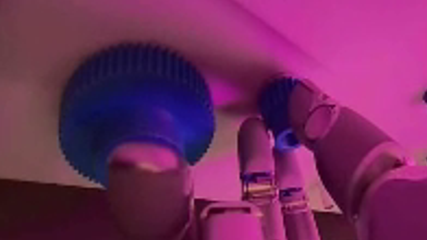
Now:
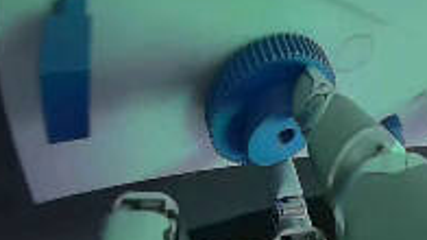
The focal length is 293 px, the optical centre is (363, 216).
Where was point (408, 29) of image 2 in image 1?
[340, 77]
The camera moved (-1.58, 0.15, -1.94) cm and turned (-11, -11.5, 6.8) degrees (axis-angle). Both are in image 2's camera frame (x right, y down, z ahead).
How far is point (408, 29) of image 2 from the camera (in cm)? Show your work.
Same point in image 1: (340, 77)
Lens distortion: too large to triangulate
Depth by eye ~ 13.4 cm
